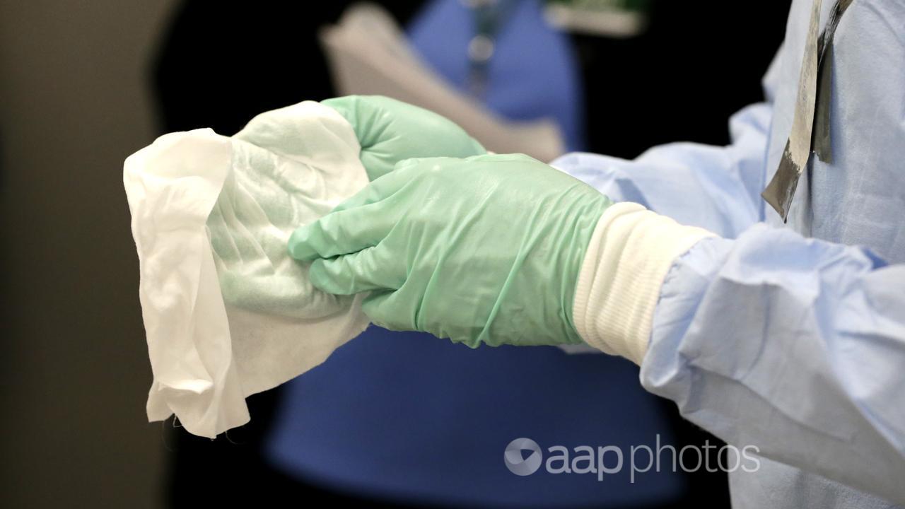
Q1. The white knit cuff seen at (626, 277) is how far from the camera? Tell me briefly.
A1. Estimated at 0.705 metres.

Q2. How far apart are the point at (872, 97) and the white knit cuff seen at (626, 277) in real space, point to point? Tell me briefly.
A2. Just about 0.174 metres.

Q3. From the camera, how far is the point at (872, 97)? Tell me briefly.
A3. 0.713 metres, roughly.

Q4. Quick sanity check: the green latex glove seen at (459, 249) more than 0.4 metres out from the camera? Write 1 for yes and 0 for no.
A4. 1

